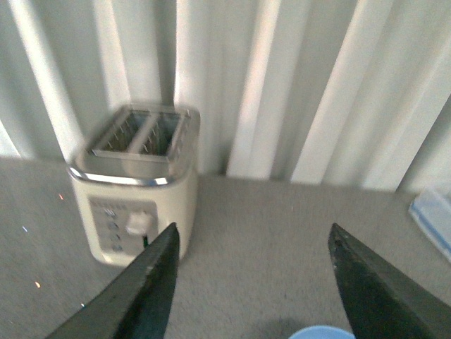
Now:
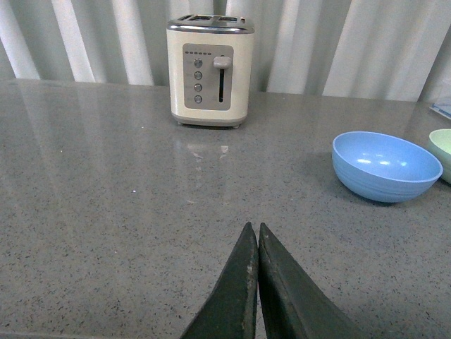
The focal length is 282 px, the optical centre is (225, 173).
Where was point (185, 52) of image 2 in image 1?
[94, 204]
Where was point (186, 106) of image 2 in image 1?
[103, 251]
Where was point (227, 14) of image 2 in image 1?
[175, 100]
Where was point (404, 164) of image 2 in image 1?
out of view
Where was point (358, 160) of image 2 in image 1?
out of view
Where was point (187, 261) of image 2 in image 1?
out of view
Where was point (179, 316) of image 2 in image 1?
out of view
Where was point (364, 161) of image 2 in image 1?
out of view
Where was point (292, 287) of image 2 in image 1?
on the gripper
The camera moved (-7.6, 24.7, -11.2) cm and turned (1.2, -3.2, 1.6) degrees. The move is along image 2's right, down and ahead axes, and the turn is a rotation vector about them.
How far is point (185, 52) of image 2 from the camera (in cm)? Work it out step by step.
Same point in image 1: (94, 204)
Lens distortion: small
With the camera's turn undone = (94, 204) rotated by (-1.2, 3.2, -1.6) degrees = (113, 213)
Parallax in y = 213 - 52 = 161 px
Pixels from centre = 213 - 173 = 40 px
Depth = (focal length * move down - pixels from centre * move ahead) / parallax = (282 * 24.7 - 40 * (-11.2)) / 161 = (6965.4 - (-448)) / 161 = 7413.4 / 161 = 46.0 cm
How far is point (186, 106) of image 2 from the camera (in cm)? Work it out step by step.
Same point in image 1: (103, 251)
Lens distortion: small
With the camera's turn undone = (103, 251) rotated by (-1.2, 3.2, -1.6) degrees = (123, 259)
Parallax in y = 259 - 106 = 153 px
Pixels from centre = 259 - 173 = 86 px
Depth = (focal length * move down - pixels from centre * move ahead) / parallax = (282 * 24.7 - 86 * (-11.2)) / 153 = (6965.4 - (-963.2)) / 153 = 7928.6 / 153 = 51.8 cm
